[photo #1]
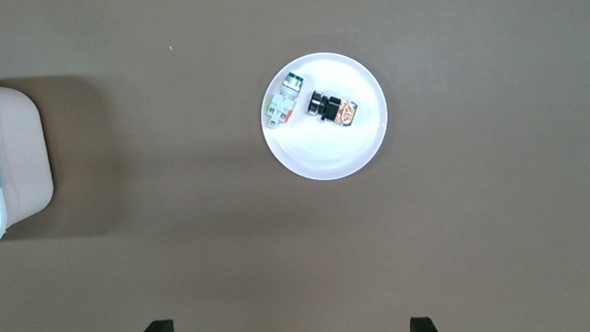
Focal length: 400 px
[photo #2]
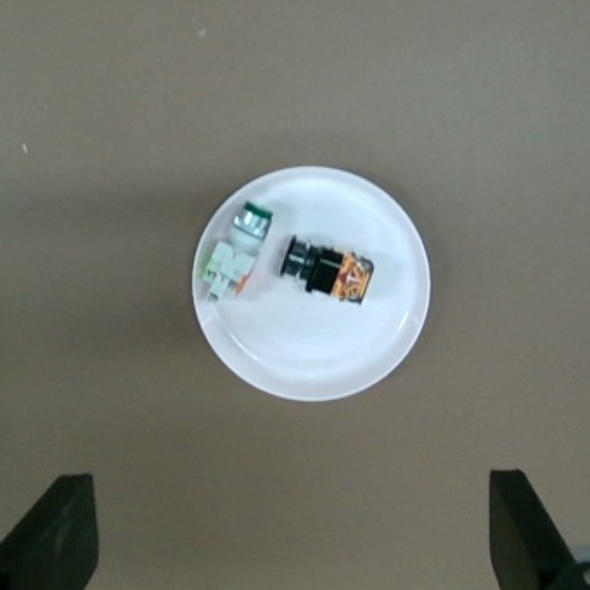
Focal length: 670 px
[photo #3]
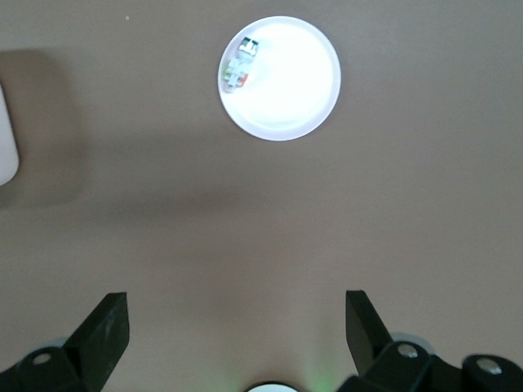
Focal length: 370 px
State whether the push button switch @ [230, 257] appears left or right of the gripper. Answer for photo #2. left
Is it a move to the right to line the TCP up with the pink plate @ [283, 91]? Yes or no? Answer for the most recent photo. yes
